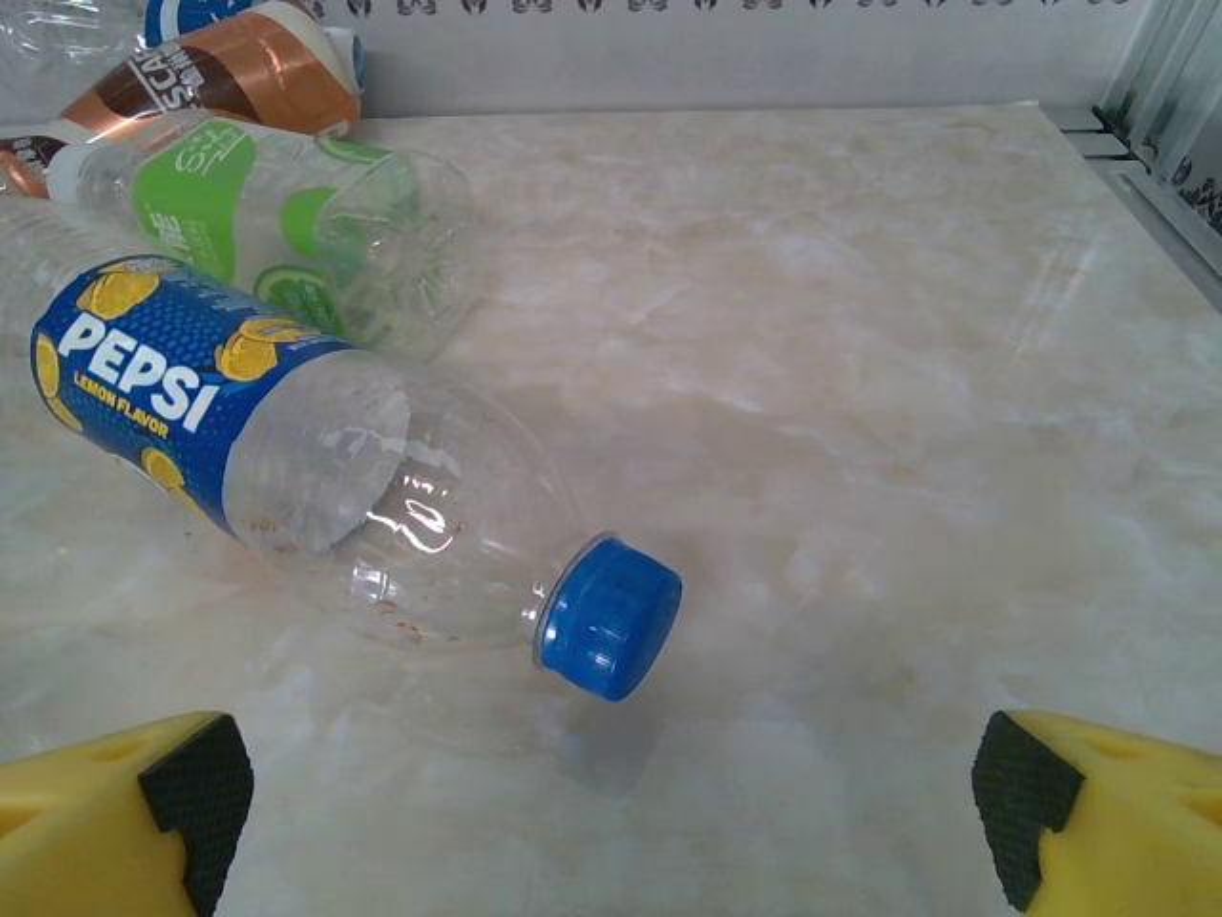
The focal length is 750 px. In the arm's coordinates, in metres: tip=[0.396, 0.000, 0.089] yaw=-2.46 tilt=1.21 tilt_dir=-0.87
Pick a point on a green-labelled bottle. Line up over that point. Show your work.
Green-labelled bottle: at (287, 211)
Going straight down, the gripper lands at: (626, 907)
Error right in the picture: about -0.097 m
Error up in the picture: about 0.169 m
Picture right, in the arm's axes = (cos(yaw), sin(yaw)) = (cos(-2.46), sin(-2.46)) = (-0.777, -0.630)
Picture up, in the arm's axes = (-sin(yaw), cos(yaw)) = (0.630, -0.777)
Move = error right * picture right + error up * picture up = -0.097 * (-0.777, -0.630) + 0.169 * (0.630, -0.777) = (0.182, -0.070) m
Target = tip + move = (0.396, 0.000) + (0.182, -0.070) = (0.578, -0.070) m
Distance to move = sqrt(0.182^2 + (-0.070)^2) = 0.195 m
Lined up before moving (within 0.02 m)? 0.195 >= 0.02, so no
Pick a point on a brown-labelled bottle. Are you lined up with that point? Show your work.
Brown-labelled bottle: at (210, 77)
Going straight down, the gripper lands at: (626, 907)
Error right in the picture: about -0.161 m
Error up in the picture: about 0.280 m
Picture right, in the arm's axes = (cos(yaw), sin(yaw)) = (cos(-2.46), sin(-2.46)) = (-0.777, -0.630)
Picture up, in the arm's axes = (-sin(yaw), cos(yaw)) = (0.630, -0.777)
Move = error right * picture right + error up * picture up = -0.161 * (-0.777, -0.630) + 0.280 * (0.630, -0.777) = (0.301, -0.116) m
Target = tip + move = (0.396, 0.000) + (0.301, -0.116) = (0.697, -0.116) m
Distance to move = sqrt(0.301^2 + (-0.116)^2) = 0.323 m
Lined up (within 0.02 m)? 0.323 >= 0.02, so no
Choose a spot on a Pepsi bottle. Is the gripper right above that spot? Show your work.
Pepsi bottle: at (287, 442)
Going straight down, the gripper lands at: (626, 907)
Error right in the picture: about -0.072 m
Error up in the picture: about 0.078 m
Picture right, in the arm's axes = (cos(yaw), sin(yaw)) = (cos(-2.46), sin(-2.46)) = (-0.777, -0.630)
Picture up, in the arm's axes = (-sin(yaw), cos(yaw)) = (0.630, -0.777)
Move = error right * picture right + error up * picture up = -0.072 * (-0.777, -0.630) + 0.078 * (0.630, -0.777) = (0.105, -0.015) m
Target = tip + move = (0.396, 0.000) + (0.105, -0.015) = (0.501, -0.015) m
Distance to move = sqrt(0.105^2 + (-0.015)^2) = 0.106 m
Lined up (within 0.02 m)? 0.106 >= 0.02, so no
